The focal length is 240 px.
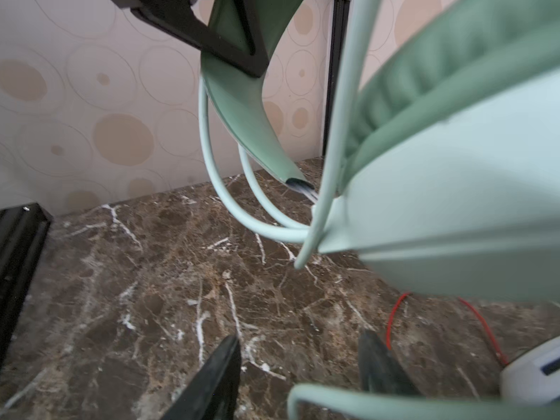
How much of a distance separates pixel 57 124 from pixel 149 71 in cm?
19.0

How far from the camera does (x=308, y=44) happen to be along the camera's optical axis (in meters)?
0.63

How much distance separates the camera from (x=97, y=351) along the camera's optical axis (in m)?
0.28

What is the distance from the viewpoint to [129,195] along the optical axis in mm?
599

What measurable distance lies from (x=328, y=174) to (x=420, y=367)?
28.3 cm

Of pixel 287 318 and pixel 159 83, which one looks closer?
pixel 287 318

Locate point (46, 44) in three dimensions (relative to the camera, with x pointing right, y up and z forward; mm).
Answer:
(-386, 258, 433)

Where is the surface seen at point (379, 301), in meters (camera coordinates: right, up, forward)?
(0.136, -0.116, 0.314)

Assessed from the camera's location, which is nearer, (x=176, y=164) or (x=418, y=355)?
(x=418, y=355)

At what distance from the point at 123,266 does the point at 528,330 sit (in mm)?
557

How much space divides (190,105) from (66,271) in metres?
0.38

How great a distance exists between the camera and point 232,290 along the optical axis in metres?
0.34

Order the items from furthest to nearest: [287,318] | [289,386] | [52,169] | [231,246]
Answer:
1. [52,169]
2. [231,246]
3. [287,318]
4. [289,386]

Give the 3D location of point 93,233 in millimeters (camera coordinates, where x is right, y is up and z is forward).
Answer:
(-320, -39, 445)

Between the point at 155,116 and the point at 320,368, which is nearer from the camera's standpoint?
the point at 320,368

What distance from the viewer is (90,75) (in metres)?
0.47

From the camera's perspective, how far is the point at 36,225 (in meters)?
0.47

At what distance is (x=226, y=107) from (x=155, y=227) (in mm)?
370

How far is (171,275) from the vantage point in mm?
362

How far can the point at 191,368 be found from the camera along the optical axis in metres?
0.26

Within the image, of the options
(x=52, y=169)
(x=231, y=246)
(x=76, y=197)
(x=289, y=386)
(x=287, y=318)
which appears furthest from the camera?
(x=76, y=197)

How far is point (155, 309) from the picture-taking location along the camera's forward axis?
0.32m

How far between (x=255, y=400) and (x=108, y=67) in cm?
57.3
